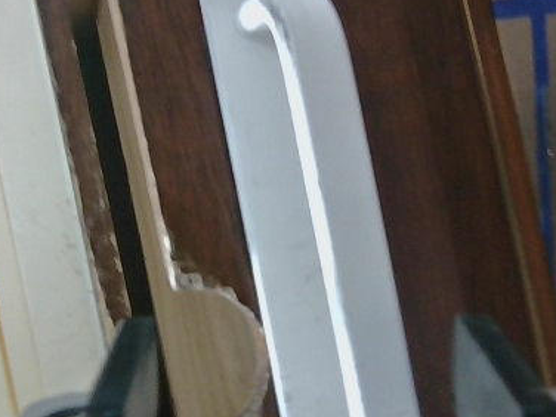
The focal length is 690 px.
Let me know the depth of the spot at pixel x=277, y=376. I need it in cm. Approximately 17.5 centimeters.
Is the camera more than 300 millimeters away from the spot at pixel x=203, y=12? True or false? False.
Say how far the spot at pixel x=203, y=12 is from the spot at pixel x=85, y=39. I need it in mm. Approximately 132 millimeters.
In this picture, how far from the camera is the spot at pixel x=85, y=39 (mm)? Approximately 284 millimeters.
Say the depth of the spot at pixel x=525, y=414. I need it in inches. Approximately 4.6 inches.
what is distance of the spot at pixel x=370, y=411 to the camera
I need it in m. Approximately 0.148 meters.
